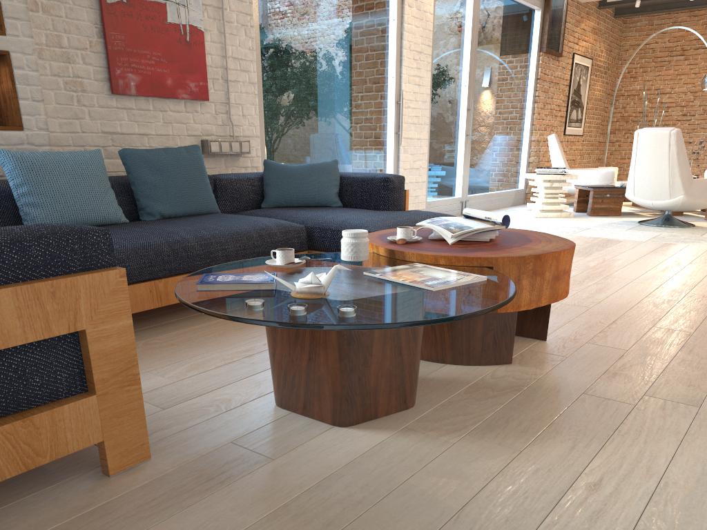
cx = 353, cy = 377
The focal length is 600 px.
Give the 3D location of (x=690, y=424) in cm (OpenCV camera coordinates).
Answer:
(106, 15, 189)

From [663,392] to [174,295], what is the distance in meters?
2.14

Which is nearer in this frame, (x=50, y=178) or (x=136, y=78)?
(x=50, y=178)

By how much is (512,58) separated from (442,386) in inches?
290

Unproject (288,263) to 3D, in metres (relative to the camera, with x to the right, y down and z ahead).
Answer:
(-0.23, -0.40, 2.11)

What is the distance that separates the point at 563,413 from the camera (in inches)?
77.3

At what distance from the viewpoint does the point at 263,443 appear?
5.80 feet

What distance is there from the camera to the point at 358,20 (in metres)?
5.43

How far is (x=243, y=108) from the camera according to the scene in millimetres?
4489

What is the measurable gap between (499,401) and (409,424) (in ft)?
1.22

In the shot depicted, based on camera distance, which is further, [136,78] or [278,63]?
[278,63]

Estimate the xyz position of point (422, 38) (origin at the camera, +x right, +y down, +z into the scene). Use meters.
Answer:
(0.70, -3.43, 6.10)

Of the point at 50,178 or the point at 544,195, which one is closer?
the point at 50,178

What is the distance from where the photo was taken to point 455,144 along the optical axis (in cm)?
725

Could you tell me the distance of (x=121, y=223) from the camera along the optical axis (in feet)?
10.5

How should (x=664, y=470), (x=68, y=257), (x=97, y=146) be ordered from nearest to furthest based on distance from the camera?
1. (x=68, y=257)
2. (x=664, y=470)
3. (x=97, y=146)

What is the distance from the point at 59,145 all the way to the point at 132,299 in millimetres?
1459

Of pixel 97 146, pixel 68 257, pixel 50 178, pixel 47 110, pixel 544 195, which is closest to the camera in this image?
pixel 68 257

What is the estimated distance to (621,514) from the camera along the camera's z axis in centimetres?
143

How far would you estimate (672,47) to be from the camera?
34.6 feet

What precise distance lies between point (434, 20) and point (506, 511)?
6.29m

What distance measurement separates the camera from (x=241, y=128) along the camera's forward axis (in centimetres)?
451

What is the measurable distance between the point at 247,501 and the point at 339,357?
1.68 feet
